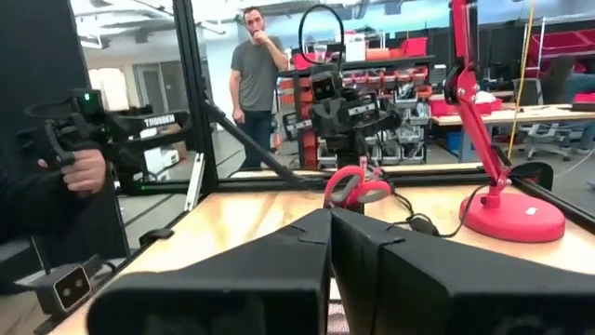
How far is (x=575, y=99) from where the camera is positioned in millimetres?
2117

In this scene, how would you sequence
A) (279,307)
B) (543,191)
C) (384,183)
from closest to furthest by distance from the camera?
(279,307) < (384,183) < (543,191)

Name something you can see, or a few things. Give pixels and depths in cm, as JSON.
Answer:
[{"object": "person", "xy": [255, 75], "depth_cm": 240.9}]

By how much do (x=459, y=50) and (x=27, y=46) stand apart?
2.217 meters

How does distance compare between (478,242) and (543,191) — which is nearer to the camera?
(478,242)

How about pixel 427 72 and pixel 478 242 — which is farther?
pixel 427 72

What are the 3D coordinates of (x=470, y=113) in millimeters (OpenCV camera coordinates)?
(236, -75, 408)

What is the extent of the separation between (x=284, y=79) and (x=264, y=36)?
44.7 centimetres

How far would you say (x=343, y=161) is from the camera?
736 millimetres

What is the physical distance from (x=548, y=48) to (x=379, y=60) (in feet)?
9.111

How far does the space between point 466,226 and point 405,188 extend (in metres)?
0.207

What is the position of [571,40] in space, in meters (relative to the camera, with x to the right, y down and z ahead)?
(3.097, -1.455, 3.383)

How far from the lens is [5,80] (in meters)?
1.679

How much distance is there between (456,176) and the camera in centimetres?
70.8

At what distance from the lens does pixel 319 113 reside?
546mm

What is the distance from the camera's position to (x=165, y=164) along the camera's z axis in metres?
3.719

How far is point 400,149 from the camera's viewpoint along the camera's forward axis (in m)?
2.216

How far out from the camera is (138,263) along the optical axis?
0.480 meters
